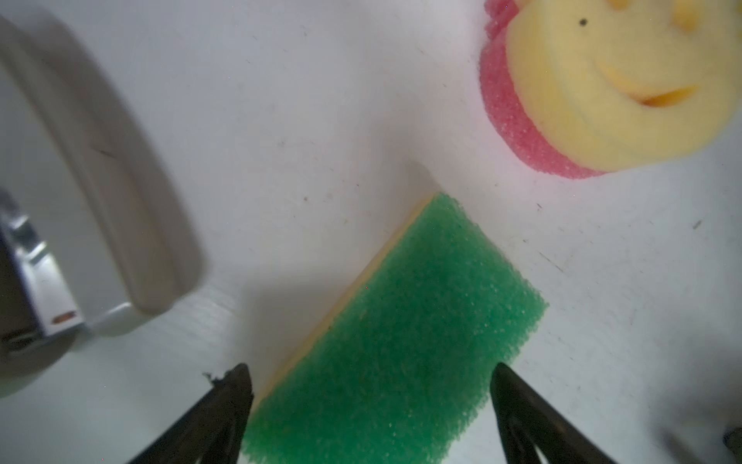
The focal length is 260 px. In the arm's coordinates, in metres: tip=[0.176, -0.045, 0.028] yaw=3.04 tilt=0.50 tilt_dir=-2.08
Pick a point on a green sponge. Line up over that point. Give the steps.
Green sponge: pixel (380, 392)
Where the gripper would land: (365, 372)
Gap right in the picture: about 0.006 m
Gap up in the picture: about -0.007 m
Picture right, in the arm's axes = (cos(yaw), sin(yaw)) = (cos(3.04), sin(3.04)) = (-0.995, 0.101)
Picture up, in the arm's axes = (-sin(yaw), cos(yaw)) = (-0.101, -0.995)
Move = gap right * picture right + gap up * picture up = 0.006 * (-0.995, 0.101) + (-0.007) * (-0.101, -0.995) = (-0.005, 0.008) m
Target = tip + move = (0.176, -0.045) + (-0.005, 0.008) = (0.171, -0.037) m
Length of the move = sqrt((-0.005)^2 + 0.008^2) = 0.009 m
Already lined up (within 0.02 m)? 0.009 < 0.02, so yes
